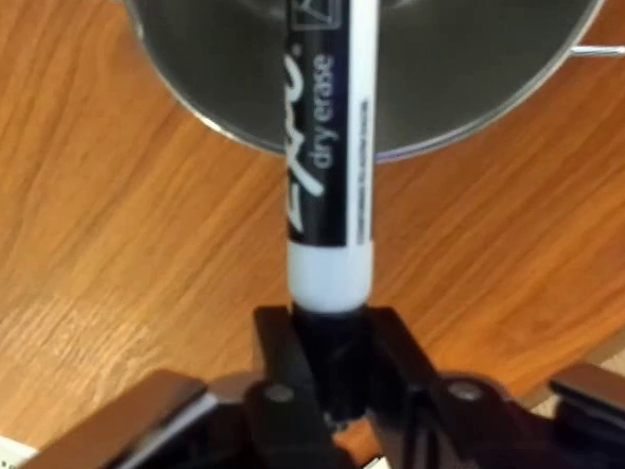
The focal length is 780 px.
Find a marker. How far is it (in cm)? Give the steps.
Location: (316, 208)
Opposite edges: (284, 100), (374, 101)
Size in the image = √((374 − 284)² + (101 − 100)²) = 90 px
Real size ≈ 1.7 cm
Depth = focal length × real size / size in the image = 780 × 1.7 / 90 = 14.7 cm
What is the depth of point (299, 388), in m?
0.13
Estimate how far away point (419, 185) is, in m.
0.27
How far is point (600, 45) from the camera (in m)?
0.24
